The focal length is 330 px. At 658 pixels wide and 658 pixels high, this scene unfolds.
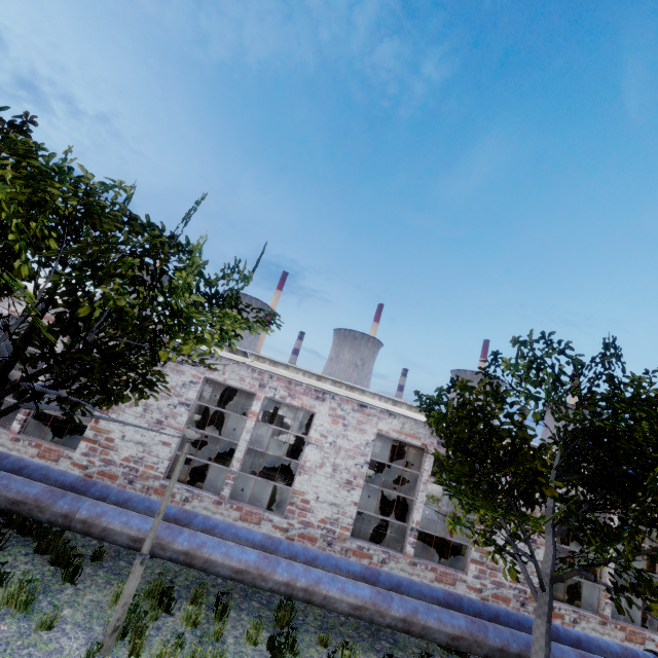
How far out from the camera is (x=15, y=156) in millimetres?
3900

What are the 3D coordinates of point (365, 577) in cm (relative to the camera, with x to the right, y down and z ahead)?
(83, 562, 744)

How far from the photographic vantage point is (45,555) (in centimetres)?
658

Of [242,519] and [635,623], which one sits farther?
[635,623]

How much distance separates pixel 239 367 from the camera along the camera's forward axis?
412 inches

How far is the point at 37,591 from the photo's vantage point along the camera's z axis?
17.5 feet

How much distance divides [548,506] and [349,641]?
16.4ft

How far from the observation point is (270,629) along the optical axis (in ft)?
21.4

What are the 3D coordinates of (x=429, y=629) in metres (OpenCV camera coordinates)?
(1.95, 5.85, 6.40)

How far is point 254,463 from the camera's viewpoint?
65.8 feet

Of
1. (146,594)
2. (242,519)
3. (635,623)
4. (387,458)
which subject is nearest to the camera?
(146,594)

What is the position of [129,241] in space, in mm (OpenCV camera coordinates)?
(-2571, -1130, 4230)

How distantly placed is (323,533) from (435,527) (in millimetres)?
13330

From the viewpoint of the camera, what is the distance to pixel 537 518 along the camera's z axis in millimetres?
7391

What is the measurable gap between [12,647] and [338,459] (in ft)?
24.0

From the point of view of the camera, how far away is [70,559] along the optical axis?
6148 mm

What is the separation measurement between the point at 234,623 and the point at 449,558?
947cm

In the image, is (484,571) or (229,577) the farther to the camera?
(484,571)

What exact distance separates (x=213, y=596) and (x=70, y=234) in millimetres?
8178

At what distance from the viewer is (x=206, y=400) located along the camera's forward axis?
105 feet

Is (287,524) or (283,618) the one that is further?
(287,524)

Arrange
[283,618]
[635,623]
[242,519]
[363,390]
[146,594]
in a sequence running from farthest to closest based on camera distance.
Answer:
[363,390], [635,623], [242,519], [283,618], [146,594]

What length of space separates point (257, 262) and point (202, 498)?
23.6 feet
